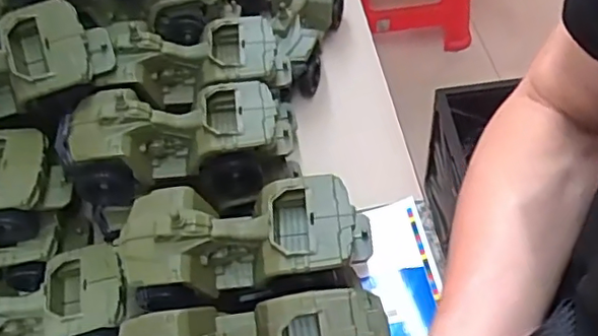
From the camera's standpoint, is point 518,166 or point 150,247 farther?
point 150,247

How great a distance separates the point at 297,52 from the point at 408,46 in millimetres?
1050

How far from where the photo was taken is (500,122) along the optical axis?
0.371 metres

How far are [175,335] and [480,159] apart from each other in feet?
0.747

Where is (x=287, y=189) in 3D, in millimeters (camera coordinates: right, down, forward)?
(-9, 16, 468)

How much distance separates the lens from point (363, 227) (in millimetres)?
482

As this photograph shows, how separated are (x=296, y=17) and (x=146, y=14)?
6.29 inches

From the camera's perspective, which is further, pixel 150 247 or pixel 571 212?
pixel 150 247

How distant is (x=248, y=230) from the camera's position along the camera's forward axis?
0.458m

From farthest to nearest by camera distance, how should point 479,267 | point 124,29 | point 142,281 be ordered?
point 124,29
point 142,281
point 479,267

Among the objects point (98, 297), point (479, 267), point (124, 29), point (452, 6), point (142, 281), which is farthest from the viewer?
point (452, 6)

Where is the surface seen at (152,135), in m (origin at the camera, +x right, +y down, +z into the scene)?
(-0.123, -0.027, 0.512)

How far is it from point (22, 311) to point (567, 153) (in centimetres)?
43.7

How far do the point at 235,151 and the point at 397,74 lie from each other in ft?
3.999

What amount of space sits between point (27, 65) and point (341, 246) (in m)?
0.310

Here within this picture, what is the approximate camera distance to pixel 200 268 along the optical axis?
458 mm

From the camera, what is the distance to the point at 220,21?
583 millimetres

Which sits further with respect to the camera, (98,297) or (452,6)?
(452,6)

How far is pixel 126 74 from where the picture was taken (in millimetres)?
547

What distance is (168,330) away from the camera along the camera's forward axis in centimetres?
40.7

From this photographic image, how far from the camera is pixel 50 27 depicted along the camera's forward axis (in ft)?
1.645

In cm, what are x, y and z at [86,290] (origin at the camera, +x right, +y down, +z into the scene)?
(-17.7, 10.3, 51.0)

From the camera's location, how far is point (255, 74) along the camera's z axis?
548 mm
